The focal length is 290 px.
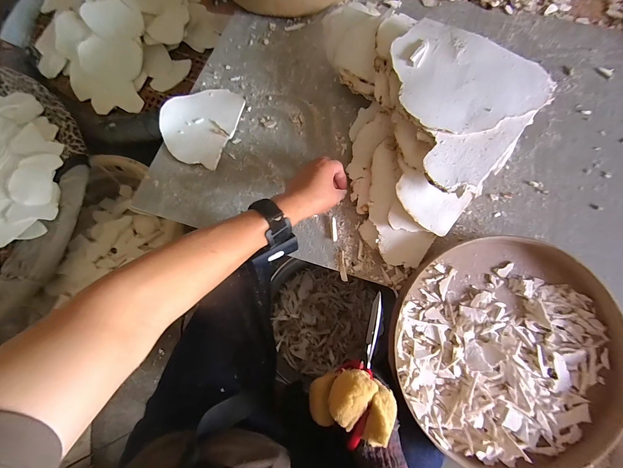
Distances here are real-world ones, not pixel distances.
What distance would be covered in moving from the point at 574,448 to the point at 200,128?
716mm

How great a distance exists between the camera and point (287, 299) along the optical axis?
2.402 ft

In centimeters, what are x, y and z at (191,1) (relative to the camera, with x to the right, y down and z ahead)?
(-36.2, -70.2, 86.3)

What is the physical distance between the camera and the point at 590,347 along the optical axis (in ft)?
1.308

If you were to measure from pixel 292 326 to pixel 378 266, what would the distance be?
35.5 cm

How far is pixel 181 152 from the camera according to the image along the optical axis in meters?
0.481

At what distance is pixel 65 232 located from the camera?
2.423ft

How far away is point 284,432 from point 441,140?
1.644 feet

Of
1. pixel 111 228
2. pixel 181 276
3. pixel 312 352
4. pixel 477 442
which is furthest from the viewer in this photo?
pixel 111 228

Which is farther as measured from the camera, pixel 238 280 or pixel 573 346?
pixel 238 280

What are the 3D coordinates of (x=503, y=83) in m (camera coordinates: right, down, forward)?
(0.268, -0.210, 0.399)

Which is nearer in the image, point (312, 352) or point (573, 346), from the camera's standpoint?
point (573, 346)

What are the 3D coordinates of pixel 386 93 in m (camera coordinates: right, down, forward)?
(0.114, -0.213, 0.435)

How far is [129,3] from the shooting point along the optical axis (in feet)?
2.555

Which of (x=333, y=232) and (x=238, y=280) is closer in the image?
(x=333, y=232)

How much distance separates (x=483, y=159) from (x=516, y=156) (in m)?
0.151

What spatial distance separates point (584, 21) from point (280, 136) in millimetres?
644

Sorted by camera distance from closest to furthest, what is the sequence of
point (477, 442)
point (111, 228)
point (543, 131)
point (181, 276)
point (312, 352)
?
1. point (181, 276)
2. point (477, 442)
3. point (543, 131)
4. point (312, 352)
5. point (111, 228)

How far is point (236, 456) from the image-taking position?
0.314 meters

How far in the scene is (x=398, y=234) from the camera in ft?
1.382

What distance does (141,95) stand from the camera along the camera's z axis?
873 mm

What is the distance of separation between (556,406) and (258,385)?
405mm

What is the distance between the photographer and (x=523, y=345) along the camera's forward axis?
39.9 cm
